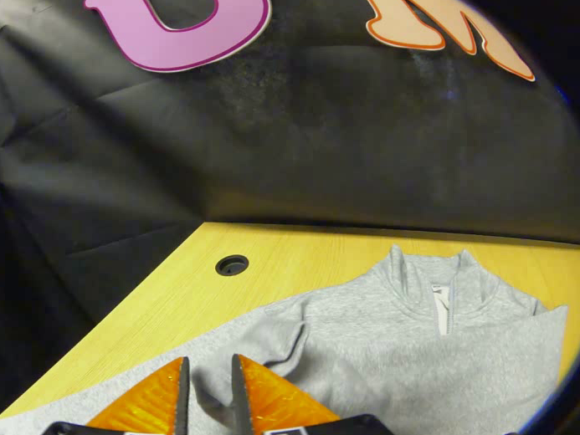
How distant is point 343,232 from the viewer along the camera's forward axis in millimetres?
440

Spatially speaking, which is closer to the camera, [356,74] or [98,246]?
[356,74]

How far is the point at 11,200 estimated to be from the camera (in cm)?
37.0

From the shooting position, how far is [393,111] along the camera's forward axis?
32.7 centimetres

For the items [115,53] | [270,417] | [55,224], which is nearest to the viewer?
[270,417]

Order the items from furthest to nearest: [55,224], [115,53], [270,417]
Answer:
1. [55,224]
2. [115,53]
3. [270,417]

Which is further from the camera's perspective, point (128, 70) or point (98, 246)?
point (98, 246)

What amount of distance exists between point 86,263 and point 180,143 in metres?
0.41

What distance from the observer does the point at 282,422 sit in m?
0.07

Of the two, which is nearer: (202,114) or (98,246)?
(202,114)

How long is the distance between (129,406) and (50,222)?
1.966ft

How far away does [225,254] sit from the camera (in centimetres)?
42.0

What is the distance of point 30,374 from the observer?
0.35 meters

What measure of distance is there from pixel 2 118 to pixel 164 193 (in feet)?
1.37

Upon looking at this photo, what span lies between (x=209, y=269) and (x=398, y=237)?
0.30m

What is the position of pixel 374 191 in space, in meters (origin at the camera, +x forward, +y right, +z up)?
(0.398, 0.131, 0.047)

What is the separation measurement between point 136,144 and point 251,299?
0.32 m

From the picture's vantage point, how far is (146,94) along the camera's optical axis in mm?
309

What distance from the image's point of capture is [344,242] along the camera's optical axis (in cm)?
41.5

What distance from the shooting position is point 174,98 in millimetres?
318

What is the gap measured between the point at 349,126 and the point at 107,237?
50.3cm

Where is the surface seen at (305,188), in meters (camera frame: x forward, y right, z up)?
(0.415, 0.026, 0.050)

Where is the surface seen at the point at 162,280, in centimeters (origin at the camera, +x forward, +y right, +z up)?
(37.2, -19.4, -11.1)
